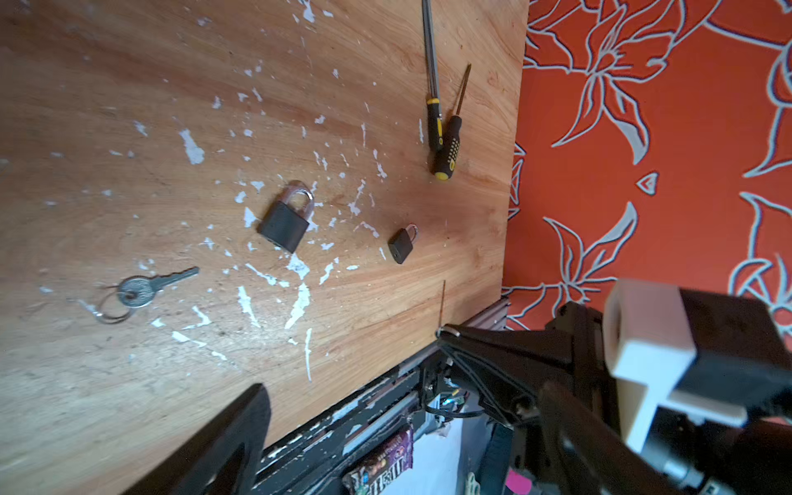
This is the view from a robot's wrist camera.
camera to the padlock at [284, 224] distance pls
Roughly is fine. Tell me briefly.

Estimated at 9 inches.

Let me know whether the padlock at [284, 224] exceeds 0.6 inches in width. Reply YES or NO.

YES.

How far does the black-and-yellow screwdriver at [446, 157] lie from the point of view of this shot? Roughly is fine. Tell me briefly.

Looks like 15 inches.

